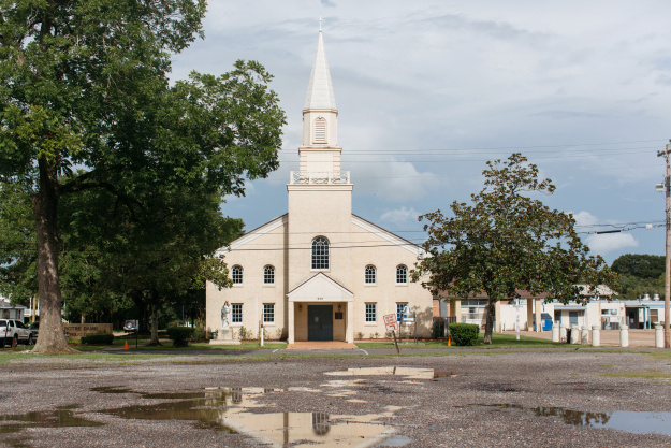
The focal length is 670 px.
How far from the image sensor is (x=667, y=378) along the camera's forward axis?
1714 centimetres

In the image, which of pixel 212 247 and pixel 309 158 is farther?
pixel 309 158

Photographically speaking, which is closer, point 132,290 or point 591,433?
point 591,433

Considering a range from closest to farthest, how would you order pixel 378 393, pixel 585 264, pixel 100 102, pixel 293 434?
1. pixel 293 434
2. pixel 378 393
3. pixel 100 102
4. pixel 585 264

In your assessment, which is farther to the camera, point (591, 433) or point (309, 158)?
point (309, 158)

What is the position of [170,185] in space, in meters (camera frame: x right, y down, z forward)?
(-6.21, -1.45, 25.06)

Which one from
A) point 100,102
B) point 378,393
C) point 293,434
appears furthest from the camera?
point 100,102

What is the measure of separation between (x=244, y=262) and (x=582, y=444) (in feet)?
121

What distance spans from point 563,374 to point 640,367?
399cm

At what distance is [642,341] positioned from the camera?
43.5 meters

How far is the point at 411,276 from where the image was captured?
40156mm

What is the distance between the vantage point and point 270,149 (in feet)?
85.0

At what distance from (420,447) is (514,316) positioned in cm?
6440

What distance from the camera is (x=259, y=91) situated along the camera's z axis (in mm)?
26547

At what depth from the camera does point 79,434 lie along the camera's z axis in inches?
367

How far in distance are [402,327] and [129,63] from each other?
89.2ft

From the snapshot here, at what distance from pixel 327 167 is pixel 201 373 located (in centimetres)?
2634

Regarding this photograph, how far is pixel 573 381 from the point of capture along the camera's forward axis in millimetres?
16578

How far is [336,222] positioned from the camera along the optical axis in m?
43.3

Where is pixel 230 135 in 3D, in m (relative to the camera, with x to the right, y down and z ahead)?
(-4.10, -3.43, 26.00)

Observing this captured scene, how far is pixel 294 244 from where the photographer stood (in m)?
43.5

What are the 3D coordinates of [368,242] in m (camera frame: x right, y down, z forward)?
(2.22, 1.22, 44.56)

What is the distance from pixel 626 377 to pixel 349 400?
8.84 meters
